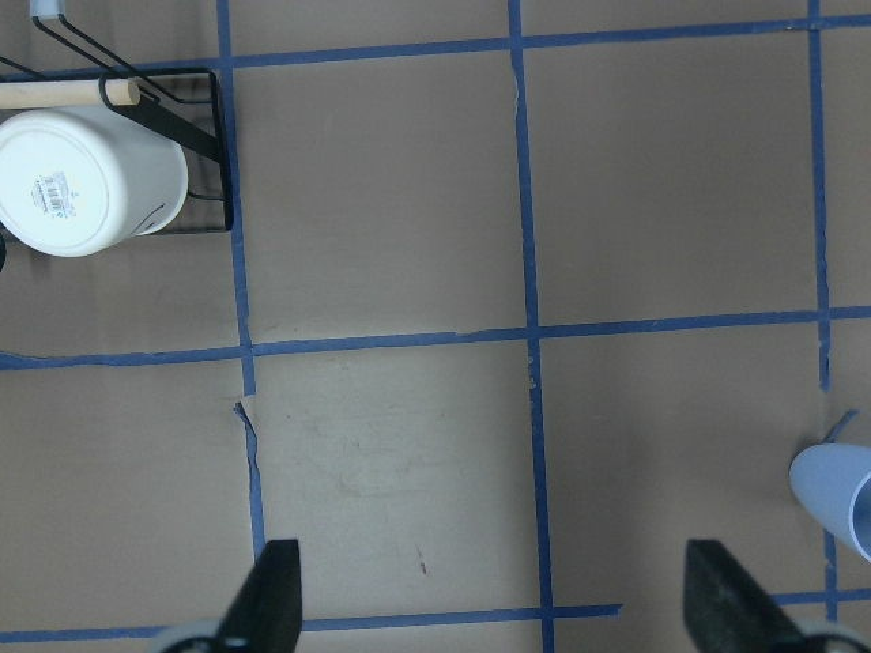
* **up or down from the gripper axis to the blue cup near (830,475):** down
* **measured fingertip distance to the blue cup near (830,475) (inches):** 16.0
